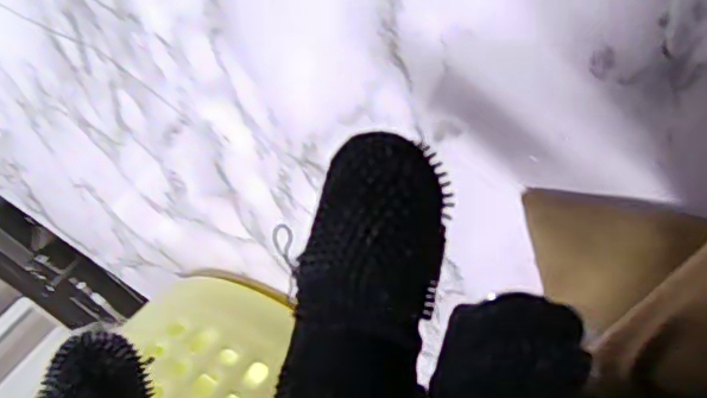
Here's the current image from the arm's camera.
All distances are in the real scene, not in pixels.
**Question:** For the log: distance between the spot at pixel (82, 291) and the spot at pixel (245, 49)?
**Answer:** Best guess: 36 cm.

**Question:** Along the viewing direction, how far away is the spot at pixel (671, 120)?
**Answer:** Approximately 14 cm.

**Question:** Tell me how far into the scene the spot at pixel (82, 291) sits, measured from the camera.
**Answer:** About 51 cm.

